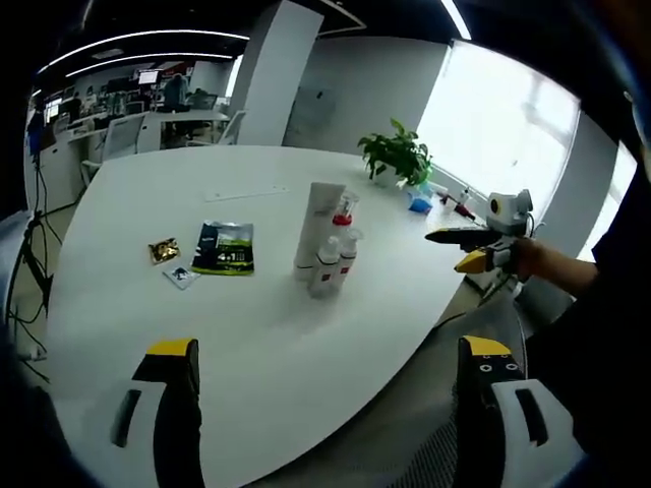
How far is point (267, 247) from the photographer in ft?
1.433

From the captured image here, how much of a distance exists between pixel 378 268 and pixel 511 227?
311 mm

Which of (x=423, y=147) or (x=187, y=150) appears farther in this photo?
(x=423, y=147)

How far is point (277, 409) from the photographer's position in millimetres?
200

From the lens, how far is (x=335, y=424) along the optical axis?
200 millimetres

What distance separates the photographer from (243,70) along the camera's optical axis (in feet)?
6.990

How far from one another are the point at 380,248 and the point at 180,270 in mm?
481

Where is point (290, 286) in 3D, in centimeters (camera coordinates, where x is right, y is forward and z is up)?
(-7.0, 37.4, -7.5)

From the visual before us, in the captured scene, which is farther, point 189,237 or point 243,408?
point 189,237

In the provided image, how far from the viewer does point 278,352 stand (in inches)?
10.49

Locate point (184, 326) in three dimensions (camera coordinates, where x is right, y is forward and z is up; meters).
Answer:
(-0.208, 0.241, -0.119)

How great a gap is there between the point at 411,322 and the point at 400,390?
0.483 ft

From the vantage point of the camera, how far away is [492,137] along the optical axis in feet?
5.340

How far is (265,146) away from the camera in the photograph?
43.48 inches

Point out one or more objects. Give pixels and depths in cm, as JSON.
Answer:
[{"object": "gold sachet", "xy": [162, 249], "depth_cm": 32.6}, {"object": "pump bottle", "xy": [344, 218], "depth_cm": 35.8}, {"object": "potted plant", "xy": [397, 158], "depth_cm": 96.5}, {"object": "white table", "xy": [254, 346], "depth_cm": 26.2}, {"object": "tall white tube", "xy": [318, 226], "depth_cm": 33.1}, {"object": "dark green sachet", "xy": [224, 249], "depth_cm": 38.6}]

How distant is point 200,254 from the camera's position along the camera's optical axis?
35.4cm

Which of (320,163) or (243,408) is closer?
(243,408)

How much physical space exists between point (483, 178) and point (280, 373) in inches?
100.72
